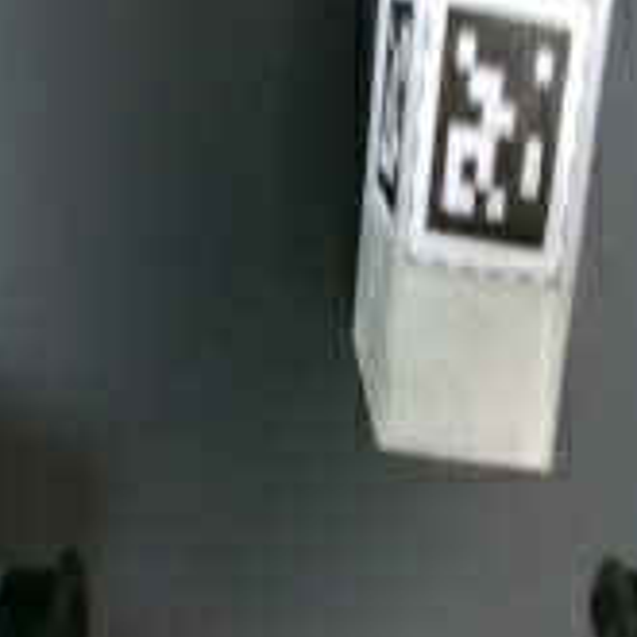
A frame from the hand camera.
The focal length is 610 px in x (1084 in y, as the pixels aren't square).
[request] Based on this photo, what's the distance between point (140, 592) and point (581, 333)? In inches, please.
[reply] 4.1
[request] How far apart are point (125, 569) and point (395, 557) in real space, point to point? In inches, please.
[reply] 2.4
[request] Looking from the camera, how much further away is point (125, 569) than point (480, 306)? In inches, please.
[reply] 1.4
[request] Camera distance of point (140, 592)? In inches, please.
[reply] 5.5
[request] Give me the direct distance from point (480, 306) to point (36, 25). In inches, please.
[reply] 3.5
[request] Point (306, 368) — depth? In inches, please.
[reply] 5.2
[request] Point (581, 333) is how far from the camera? In inches, please.
[reply] 5.4
[request] Depth check: which is nearer the camera, point (395, 557) or point (36, 25)?
[reply] point (36, 25)
